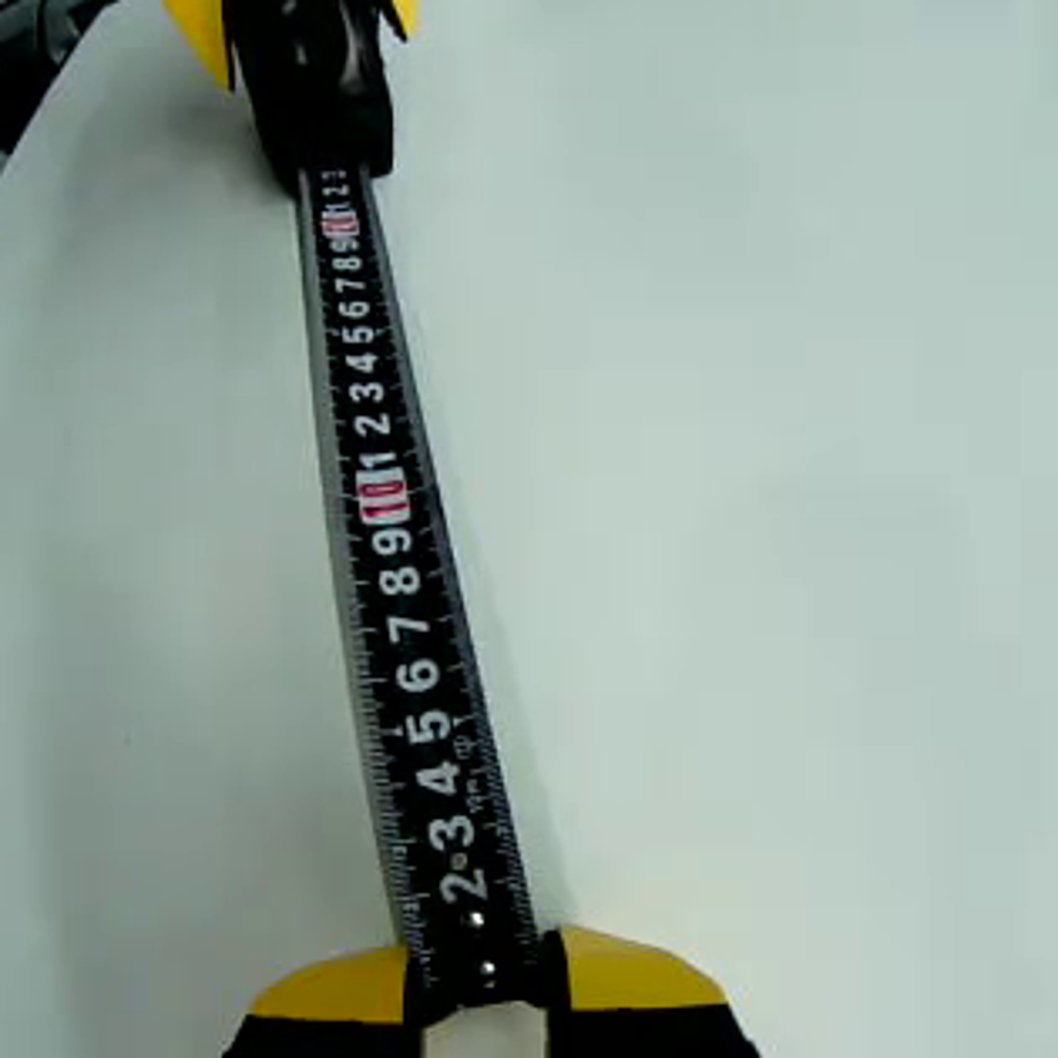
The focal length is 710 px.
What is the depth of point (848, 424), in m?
0.162
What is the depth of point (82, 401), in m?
0.184
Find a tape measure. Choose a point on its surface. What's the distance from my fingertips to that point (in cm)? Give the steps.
Where the fingertips would meet: pixel (515, 934), depth ≈ 12.5 cm
Tape measure: pixel (441, 821), depth ≈ 12.1 cm
Forward = object depth − fingertip depth = 12.1 − 12.5 = -0.4 cm
Right of the fingertips ≈ -1.3 cm
Down from the fingertips ≈ -2.5 cm
Distance = √(forward² + right² + down²) = √((-0.4)² + (-1.3)² + (-2.5)²) = 2.8 cm
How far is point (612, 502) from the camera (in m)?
0.158
